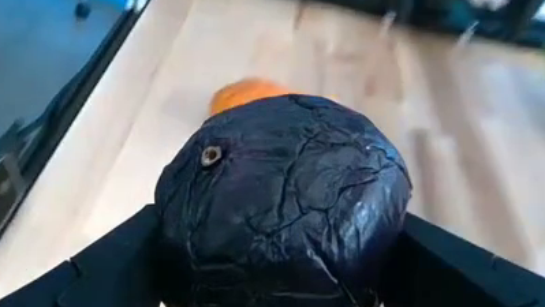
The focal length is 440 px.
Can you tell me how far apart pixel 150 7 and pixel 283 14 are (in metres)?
0.172

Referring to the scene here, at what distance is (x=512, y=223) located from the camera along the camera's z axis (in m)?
0.406

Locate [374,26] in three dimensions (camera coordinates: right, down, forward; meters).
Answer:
(0.135, -0.171, 0.604)

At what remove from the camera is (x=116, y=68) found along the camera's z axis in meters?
0.440

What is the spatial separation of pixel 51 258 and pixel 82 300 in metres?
0.269

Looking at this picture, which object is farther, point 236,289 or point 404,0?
point 404,0

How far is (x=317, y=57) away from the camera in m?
0.526

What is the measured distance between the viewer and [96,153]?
1.182ft

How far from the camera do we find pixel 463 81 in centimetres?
55.2

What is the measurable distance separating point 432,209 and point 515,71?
0.986 feet

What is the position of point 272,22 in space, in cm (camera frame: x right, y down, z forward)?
(-0.1, -16.7, 56.1)

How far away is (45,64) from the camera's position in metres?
0.420

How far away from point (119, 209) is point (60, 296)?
0.284 m

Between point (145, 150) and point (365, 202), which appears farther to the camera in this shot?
point (145, 150)

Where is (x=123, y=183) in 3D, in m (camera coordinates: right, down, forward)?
(-0.120, 0.024, 0.346)

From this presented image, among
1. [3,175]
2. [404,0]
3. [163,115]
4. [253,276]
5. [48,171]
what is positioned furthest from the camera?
[404,0]

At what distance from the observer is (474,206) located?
1.347 ft

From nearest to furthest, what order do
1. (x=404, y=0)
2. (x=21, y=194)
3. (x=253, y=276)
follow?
(x=253, y=276) < (x=21, y=194) < (x=404, y=0)

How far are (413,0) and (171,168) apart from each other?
1.921 ft

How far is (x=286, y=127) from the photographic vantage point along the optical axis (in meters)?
0.092

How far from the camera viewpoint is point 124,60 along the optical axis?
0.451m

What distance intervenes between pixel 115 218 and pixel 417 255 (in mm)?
280

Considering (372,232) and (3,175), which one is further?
(3,175)
